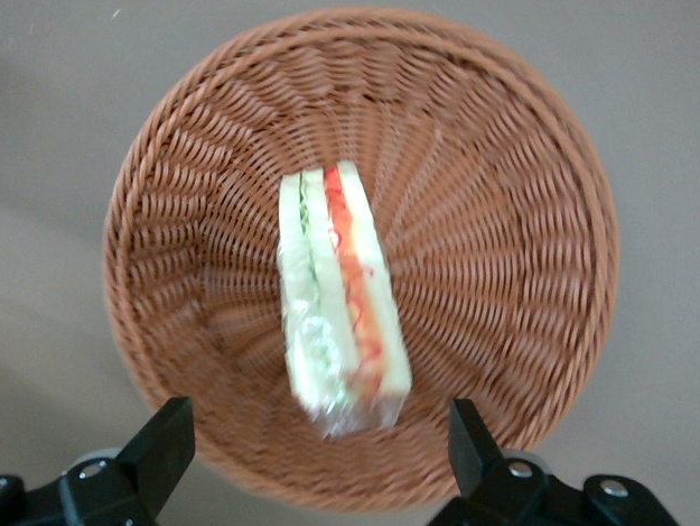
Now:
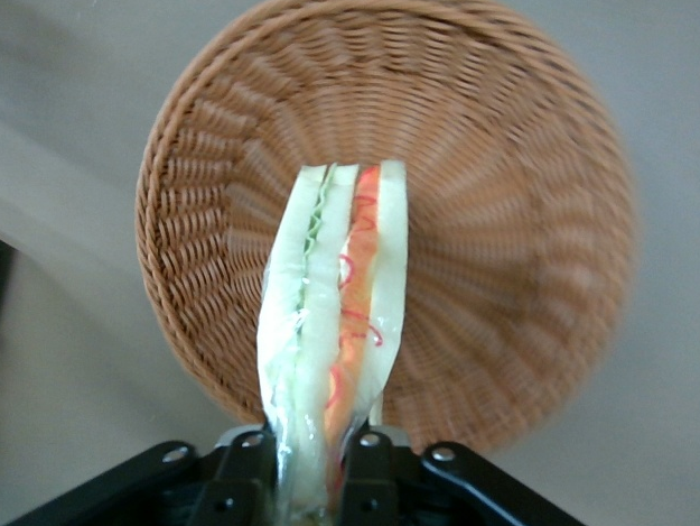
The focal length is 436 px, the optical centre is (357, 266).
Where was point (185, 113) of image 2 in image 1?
[162, 145]
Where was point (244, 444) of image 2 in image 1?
on the gripper
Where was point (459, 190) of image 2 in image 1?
[446, 211]
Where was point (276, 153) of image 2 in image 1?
[255, 184]
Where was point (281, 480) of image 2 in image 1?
moved
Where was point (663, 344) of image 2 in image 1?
[636, 340]
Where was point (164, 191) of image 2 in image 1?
[136, 230]
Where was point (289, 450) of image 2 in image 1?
moved
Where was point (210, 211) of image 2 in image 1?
[184, 251]
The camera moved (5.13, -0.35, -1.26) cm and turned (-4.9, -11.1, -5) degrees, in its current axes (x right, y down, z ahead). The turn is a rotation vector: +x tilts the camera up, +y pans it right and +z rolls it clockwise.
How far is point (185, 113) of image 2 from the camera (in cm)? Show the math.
In image 1: (162, 145)
Lens distortion: small
Corrected for the turn = (162, 145) rotated by (4.9, 11.1, 5) degrees = (265, 100)
Parallax in x = 265 - 185 = 80 px
Pixels from centre = 265 - 357 = -92 px
Depth = (focal length * move right - pixels from centre * move ahead) / parallax = (436 * 5.13 - (-92) * (-1.26)) / 80 = (2236.68 - 115.92) / 80 = 2120.76 / 80 = 26.5 cm
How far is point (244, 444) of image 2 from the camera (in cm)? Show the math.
In image 1: it moves with the camera, so can't triangulate
Estimated depth ≈ 11.5 cm
